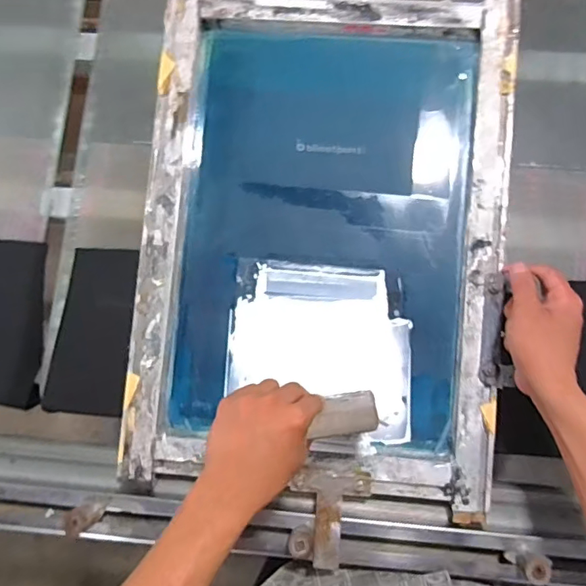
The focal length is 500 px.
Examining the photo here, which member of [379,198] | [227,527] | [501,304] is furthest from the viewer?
[379,198]

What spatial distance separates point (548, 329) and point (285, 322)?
10.62 inches

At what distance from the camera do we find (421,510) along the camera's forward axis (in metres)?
0.54

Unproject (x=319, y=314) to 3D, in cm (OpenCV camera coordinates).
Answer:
(3.2, 2.2, 56.0)

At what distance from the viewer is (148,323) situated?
0.56m

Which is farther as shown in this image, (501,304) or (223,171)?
(223,171)

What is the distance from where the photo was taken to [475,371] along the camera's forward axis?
508 millimetres

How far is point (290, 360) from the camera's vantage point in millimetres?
564

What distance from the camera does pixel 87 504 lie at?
54.9 centimetres

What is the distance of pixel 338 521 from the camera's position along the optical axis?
0.52 metres

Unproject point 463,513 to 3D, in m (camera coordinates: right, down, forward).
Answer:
(0.176, 0.224, 0.510)

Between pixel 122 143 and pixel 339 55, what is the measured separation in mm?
280

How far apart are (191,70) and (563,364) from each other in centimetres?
48.7

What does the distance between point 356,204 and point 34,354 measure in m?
0.42

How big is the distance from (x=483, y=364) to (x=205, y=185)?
14.28 inches

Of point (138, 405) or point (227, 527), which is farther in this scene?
point (138, 405)

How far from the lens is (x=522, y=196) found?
1.851 feet

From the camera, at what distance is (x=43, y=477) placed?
0.58 metres

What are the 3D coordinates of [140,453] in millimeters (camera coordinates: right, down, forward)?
(-158, 168, 553)

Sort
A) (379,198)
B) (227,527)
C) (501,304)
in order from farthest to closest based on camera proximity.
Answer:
(379,198)
(501,304)
(227,527)

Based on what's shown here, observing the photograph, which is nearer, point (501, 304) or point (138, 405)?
point (501, 304)

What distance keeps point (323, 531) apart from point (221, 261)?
0.993 feet

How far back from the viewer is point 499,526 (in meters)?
0.53
